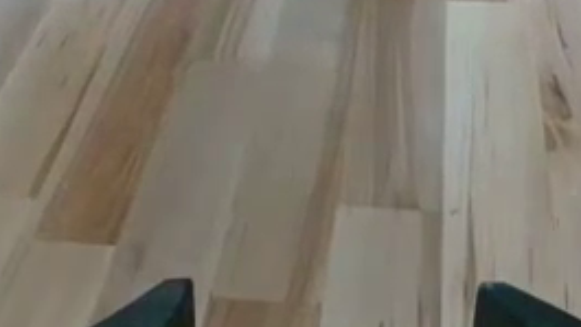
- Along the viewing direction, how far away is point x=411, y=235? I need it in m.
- 0.285 meters.
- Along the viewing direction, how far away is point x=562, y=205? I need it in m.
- 0.291 meters.
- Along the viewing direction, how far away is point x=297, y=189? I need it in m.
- 0.305 meters.
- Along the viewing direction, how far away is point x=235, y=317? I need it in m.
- 0.266 meters.
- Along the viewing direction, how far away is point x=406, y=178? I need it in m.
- 0.305 meters.
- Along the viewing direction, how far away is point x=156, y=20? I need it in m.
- 0.390 meters.
